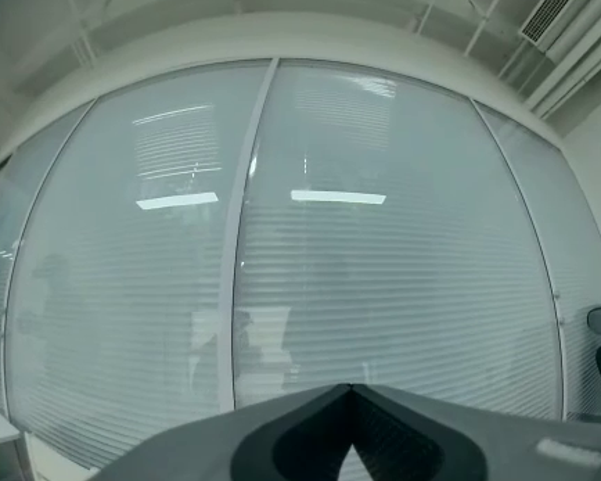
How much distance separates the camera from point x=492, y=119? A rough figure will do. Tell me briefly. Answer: Looking through the camera, point x=492, y=119 is about 829 millimetres away.
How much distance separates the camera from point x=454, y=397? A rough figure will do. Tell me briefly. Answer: Looking through the camera, point x=454, y=397 is about 323 millimetres away.
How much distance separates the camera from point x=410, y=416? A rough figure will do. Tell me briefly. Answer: Looking through the camera, point x=410, y=416 is about 52 millimetres away.
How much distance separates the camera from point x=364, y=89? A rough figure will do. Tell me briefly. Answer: Looking through the camera, point x=364, y=89 is about 809 millimetres away.
